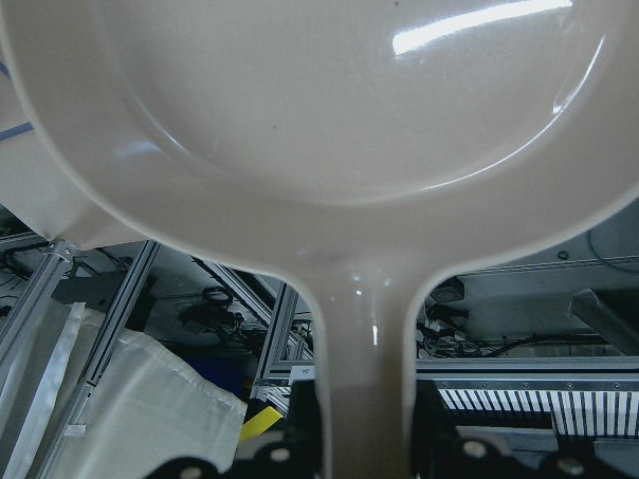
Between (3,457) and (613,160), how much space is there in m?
1.643

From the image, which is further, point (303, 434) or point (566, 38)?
point (566, 38)

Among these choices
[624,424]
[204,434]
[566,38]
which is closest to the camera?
[566,38]

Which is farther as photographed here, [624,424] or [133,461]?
[133,461]

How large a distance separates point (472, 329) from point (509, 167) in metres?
2.159

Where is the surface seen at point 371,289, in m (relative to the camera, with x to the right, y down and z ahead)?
(0.016, 0.015, 0.146)

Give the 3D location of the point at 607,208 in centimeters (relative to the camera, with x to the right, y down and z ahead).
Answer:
(8.3, -0.9, 13.8)

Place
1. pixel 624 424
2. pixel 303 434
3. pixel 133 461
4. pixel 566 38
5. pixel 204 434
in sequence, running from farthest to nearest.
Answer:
pixel 204 434
pixel 133 461
pixel 624 424
pixel 566 38
pixel 303 434

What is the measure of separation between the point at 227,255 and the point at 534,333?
226.0cm

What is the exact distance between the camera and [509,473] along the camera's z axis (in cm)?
10.5

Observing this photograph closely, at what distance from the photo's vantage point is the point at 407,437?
13.5cm

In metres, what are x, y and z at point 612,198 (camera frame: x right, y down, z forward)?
(0.086, -0.012, 0.141)

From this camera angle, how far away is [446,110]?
0.625ft

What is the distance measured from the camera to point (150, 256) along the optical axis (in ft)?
5.905

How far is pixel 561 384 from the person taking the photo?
36.81 inches

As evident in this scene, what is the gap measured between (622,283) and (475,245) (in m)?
1.951

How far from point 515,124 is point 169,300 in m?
2.460

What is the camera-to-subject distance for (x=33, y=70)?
0.514ft

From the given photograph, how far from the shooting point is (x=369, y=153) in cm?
19.8

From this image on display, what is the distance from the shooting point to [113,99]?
0.186 metres

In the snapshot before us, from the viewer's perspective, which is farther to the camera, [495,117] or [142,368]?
[142,368]

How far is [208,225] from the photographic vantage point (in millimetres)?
167

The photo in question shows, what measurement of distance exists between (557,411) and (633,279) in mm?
982
